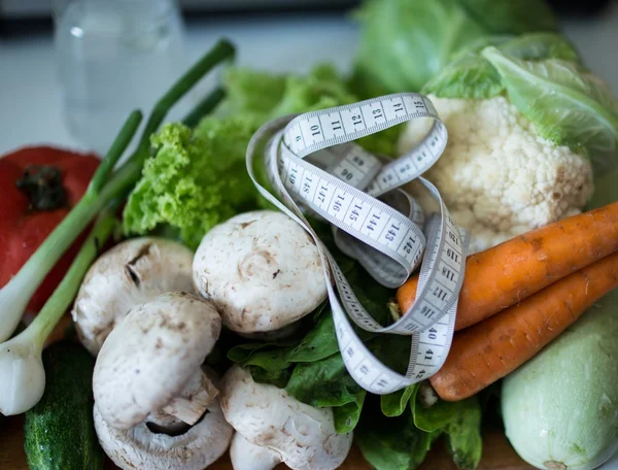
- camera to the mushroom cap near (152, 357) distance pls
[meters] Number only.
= 0.385
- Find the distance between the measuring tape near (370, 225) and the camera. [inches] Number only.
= 16.9
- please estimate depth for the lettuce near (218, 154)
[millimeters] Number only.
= 489
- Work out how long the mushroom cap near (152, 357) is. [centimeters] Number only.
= 6.7
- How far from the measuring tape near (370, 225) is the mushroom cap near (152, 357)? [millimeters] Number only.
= 121
